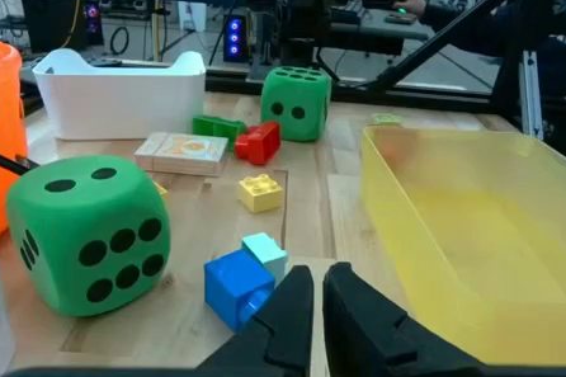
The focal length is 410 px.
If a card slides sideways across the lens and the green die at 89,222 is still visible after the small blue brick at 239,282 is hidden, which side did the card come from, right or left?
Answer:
right
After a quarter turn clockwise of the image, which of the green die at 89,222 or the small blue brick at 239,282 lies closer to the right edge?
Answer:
the green die
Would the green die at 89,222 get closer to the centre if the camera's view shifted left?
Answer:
yes
